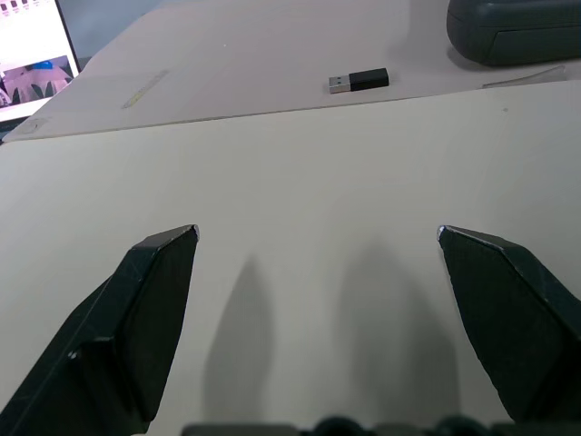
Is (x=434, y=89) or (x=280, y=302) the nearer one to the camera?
(x=280, y=302)

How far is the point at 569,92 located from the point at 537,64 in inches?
1.01

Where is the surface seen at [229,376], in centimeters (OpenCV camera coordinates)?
(-1.7, 4.5, 10.3)

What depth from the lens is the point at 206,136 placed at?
0.21m

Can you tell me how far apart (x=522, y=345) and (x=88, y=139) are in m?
0.27

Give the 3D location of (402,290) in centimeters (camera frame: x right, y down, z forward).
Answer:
(3.5, 2.2, 11.1)

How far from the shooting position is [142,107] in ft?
0.87

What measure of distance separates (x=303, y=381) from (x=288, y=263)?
41 mm

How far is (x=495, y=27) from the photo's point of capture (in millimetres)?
169

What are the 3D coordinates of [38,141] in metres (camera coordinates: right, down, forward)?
(-0.185, -0.058, 0.260)

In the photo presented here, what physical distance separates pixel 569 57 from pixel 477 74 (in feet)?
0.13

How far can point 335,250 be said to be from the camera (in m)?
0.13

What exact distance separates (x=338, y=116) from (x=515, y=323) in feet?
0.48

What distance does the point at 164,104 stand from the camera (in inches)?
10.15

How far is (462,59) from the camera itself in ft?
0.67

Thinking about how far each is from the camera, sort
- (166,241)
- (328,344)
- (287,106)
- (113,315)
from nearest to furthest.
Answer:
(113,315) → (166,241) → (328,344) → (287,106)

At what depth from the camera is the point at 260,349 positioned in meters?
0.11

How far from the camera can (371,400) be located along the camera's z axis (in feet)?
0.30

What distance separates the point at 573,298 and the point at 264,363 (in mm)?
76

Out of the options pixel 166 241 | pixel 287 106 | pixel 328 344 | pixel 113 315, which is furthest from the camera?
pixel 287 106

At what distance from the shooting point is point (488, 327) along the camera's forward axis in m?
0.08

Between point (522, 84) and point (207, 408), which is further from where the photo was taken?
point (522, 84)

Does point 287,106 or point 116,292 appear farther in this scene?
point 287,106
